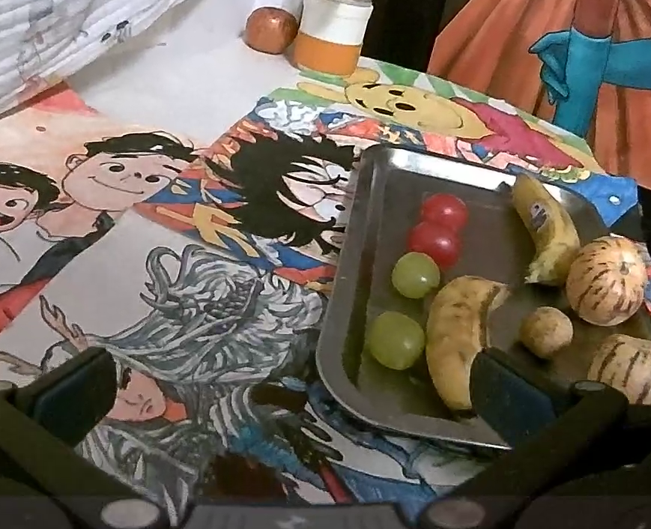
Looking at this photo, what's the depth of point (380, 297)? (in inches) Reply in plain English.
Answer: From where the picture was taken, point (380, 297) is about 12.0 in away.
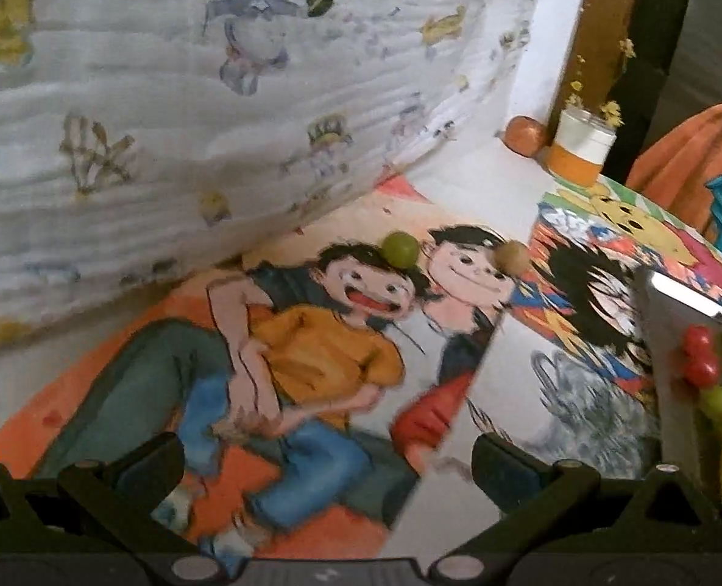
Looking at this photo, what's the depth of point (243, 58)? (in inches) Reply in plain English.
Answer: From where the picture was taken, point (243, 58) is about 6.6 in away.
